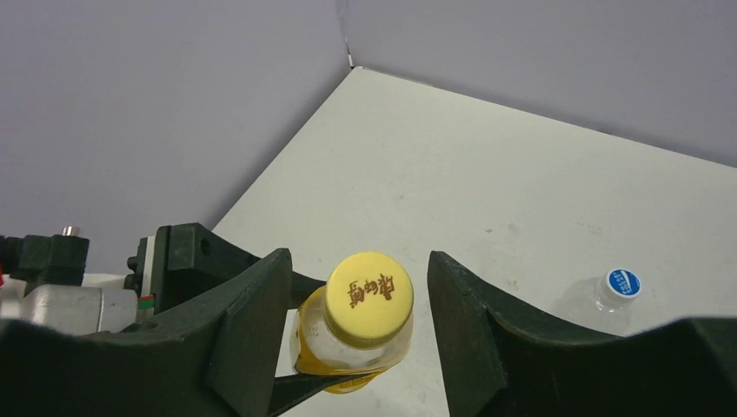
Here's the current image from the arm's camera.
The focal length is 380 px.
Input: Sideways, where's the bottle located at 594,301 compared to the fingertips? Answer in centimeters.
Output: right 22.2 centimeters
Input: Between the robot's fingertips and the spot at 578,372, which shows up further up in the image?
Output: the robot's fingertips
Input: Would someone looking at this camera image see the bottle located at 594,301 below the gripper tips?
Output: yes
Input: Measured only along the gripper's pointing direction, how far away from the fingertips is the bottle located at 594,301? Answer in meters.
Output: about 0.078 meters
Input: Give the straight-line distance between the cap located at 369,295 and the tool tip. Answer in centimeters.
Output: about 2.6 centimeters
